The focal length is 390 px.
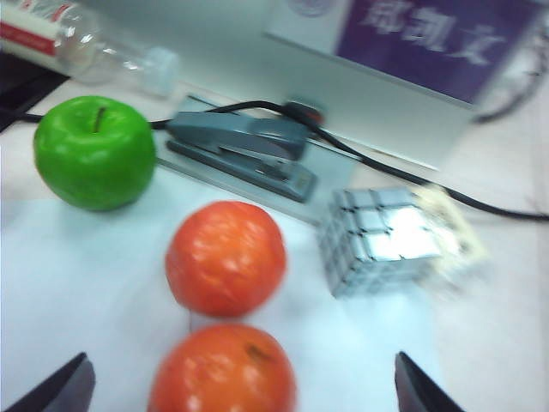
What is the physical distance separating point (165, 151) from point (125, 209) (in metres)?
0.066

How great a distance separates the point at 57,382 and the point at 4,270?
0.232 m

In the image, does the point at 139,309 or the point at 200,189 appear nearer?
the point at 139,309

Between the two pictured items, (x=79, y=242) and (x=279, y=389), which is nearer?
(x=279, y=389)

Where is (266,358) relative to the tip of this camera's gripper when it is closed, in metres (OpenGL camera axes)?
(0.004, -0.026, -0.065)

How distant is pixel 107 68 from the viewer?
361 millimetres

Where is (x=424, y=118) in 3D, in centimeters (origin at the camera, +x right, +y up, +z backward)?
(12.3, 7.4, -33.4)

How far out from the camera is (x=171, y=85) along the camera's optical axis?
0.360m

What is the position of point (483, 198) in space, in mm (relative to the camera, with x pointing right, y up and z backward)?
(193, 6, -371)

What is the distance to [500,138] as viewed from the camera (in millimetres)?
430

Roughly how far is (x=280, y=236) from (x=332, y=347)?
90 millimetres

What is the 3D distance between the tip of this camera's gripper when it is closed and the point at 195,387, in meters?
0.067

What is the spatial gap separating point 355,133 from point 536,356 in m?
0.230

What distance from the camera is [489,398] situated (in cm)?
26.1

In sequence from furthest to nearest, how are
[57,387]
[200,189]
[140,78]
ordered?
[140,78] → [200,189] → [57,387]

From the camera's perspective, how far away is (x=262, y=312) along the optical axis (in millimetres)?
274

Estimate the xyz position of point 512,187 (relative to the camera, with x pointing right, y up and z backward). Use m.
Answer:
(0.229, 0.017, -0.386)

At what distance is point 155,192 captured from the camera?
321mm

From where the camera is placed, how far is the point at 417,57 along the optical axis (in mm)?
295

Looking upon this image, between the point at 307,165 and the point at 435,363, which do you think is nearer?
the point at 435,363

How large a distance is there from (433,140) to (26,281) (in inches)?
13.27

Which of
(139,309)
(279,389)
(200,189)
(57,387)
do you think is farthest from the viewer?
(200,189)

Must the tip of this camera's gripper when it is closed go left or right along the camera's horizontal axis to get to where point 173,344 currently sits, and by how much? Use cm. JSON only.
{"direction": "left", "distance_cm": 5.9}

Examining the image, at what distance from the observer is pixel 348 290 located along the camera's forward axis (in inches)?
10.97

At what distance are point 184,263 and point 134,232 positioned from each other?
0.309 feet

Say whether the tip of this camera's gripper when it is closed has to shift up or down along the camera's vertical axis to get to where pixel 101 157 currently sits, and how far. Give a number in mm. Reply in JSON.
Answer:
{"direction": "up", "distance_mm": 68}

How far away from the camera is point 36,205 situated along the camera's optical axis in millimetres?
299
